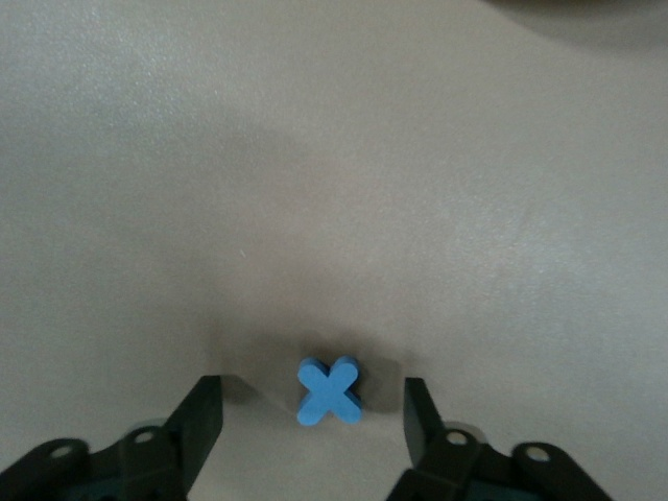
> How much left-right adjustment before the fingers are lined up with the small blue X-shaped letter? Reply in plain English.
Taken left-right from the claw, the small blue X-shaped letter is located 0.3 inches right.
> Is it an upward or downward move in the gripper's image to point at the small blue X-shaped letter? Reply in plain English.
Aiming the end effector at the small blue X-shaped letter requires, in the camera image, a move up.
